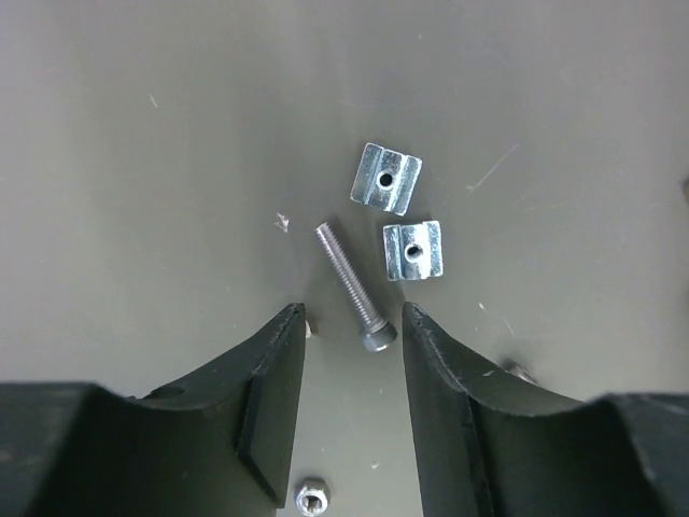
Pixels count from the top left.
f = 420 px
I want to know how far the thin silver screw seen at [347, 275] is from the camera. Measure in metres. 0.152m.
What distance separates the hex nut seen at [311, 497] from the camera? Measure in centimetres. 17.8cm.
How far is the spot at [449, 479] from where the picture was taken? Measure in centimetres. 7.4cm.
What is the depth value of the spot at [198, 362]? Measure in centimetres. 16.3cm.
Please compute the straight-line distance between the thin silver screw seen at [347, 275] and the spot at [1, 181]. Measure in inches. 5.0in.
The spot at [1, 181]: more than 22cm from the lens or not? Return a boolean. False
